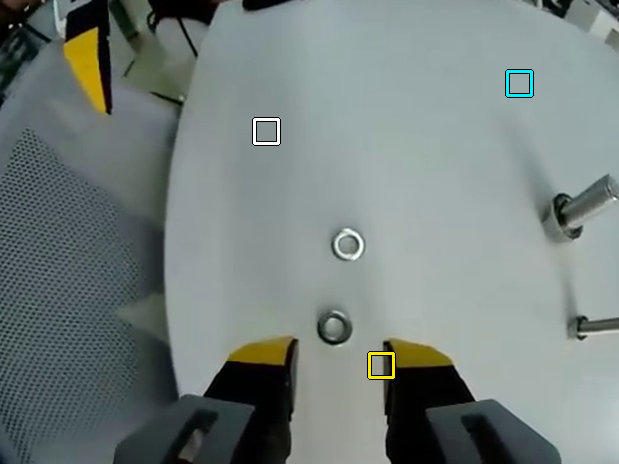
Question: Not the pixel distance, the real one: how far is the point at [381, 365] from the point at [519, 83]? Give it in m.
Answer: roughly 0.290 metres

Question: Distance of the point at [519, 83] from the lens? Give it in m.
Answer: roughly 0.177 metres

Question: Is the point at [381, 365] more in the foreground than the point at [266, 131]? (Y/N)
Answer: Y

